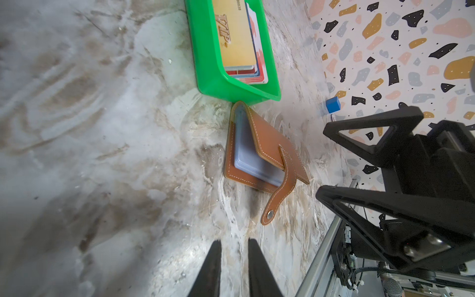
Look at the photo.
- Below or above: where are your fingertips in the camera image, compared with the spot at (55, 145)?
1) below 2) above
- 1) below
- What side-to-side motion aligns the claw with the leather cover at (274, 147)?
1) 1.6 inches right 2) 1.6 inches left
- 1) 1.6 inches right
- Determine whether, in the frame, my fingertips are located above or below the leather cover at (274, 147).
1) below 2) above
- 1) below
